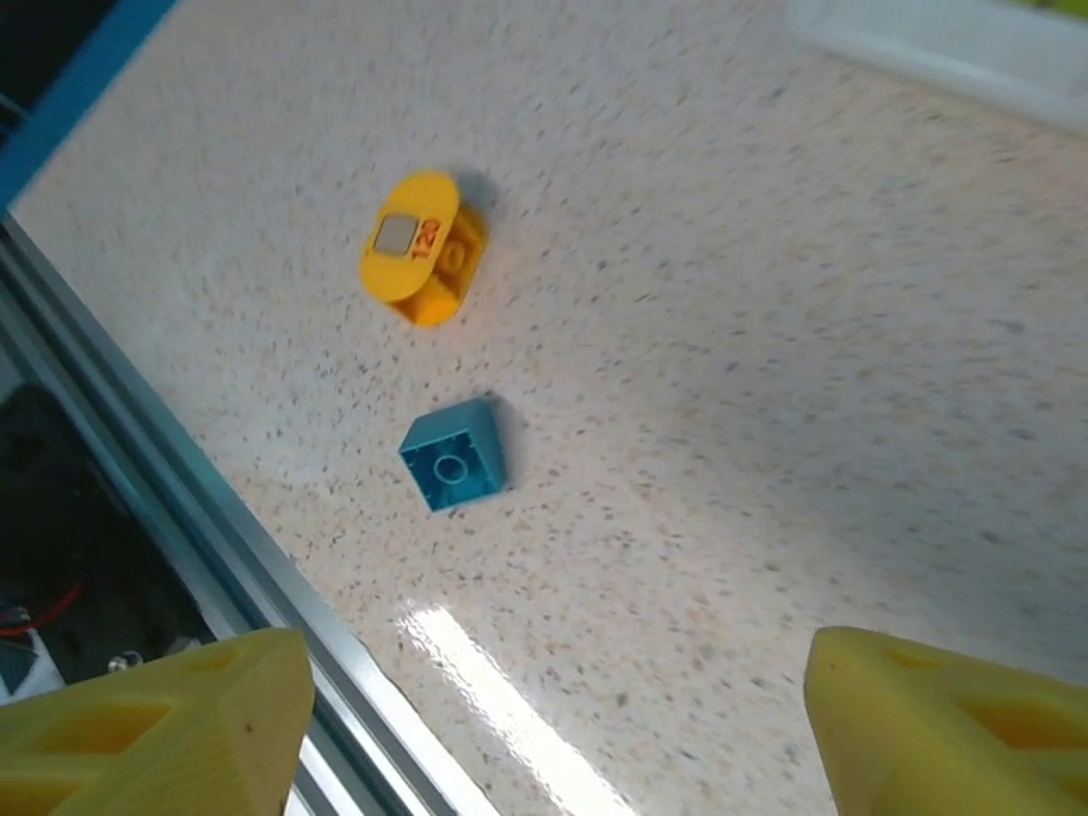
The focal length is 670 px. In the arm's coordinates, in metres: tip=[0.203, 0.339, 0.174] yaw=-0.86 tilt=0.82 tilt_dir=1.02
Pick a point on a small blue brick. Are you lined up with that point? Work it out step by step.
Small blue brick: pixel (451, 454)
Where the gripper would land if it went straight down: (694, 640)
Gap right in the picture ~ -0.087 m
Gap up in the picture ~ 0.069 m
Picture right, in the arm's axes = (cos(yaw), sin(yaw)) = (cos(-0.86), sin(-0.86)) = (0.652, -0.758)
Picture up, in the arm's axes = (-sin(yaw), cos(yaw)) = (0.758, 0.652)
Move = gap right * picture right + gap up * picture up = -0.087 * (0.652, -0.758) + 0.069 * (0.758, 0.652) = (-0.004, 0.111) m
Goal = tip + move = (0.203, 0.339) + (-0.004, 0.111) = (0.199, 0.450) m
Distance to move = sqrt((-0.004)**2 + 0.111**2) = 0.111 m
Lined up (within 0.02 m)? 0.111 >= 0.02, so no
